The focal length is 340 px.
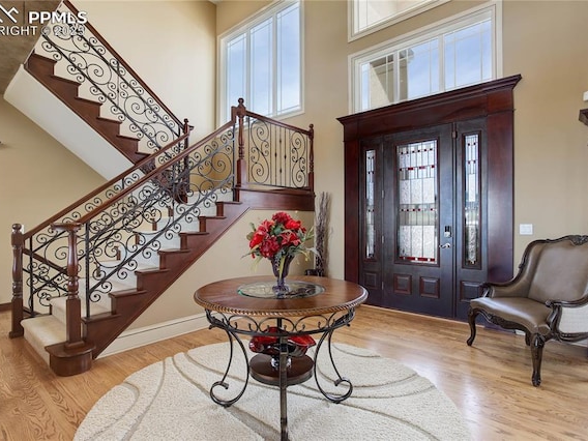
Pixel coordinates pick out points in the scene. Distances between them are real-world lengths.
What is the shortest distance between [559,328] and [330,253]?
301 centimetres

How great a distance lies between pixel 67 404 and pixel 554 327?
138 inches

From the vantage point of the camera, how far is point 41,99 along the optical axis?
4246 mm

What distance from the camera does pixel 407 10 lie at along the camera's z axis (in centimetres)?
444

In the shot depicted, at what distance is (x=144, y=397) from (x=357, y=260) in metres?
3.31

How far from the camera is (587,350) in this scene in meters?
3.06

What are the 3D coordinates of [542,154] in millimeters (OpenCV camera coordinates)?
(2555, -675, 3486)

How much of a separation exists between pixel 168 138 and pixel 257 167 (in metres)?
1.68

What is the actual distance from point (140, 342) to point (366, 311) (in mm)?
2851

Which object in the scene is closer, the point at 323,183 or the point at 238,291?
the point at 238,291

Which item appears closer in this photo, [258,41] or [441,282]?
[441,282]

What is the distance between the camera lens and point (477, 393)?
234 centimetres

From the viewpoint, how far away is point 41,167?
506 centimetres

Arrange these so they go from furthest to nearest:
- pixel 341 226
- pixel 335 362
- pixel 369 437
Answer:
pixel 341 226, pixel 335 362, pixel 369 437

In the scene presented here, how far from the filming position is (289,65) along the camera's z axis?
594cm

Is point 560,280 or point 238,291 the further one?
point 560,280

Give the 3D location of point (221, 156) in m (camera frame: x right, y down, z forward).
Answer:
(-1.46, -1.27, 6.66)

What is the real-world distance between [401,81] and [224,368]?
4173mm

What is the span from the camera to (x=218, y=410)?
210 cm

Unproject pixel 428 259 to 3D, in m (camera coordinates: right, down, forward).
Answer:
(1.69, 0.49, 4.26)

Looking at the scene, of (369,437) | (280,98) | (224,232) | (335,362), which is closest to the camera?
(369,437)

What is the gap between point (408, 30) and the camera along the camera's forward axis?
14.6 feet

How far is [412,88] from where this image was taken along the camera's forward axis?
4.52 metres
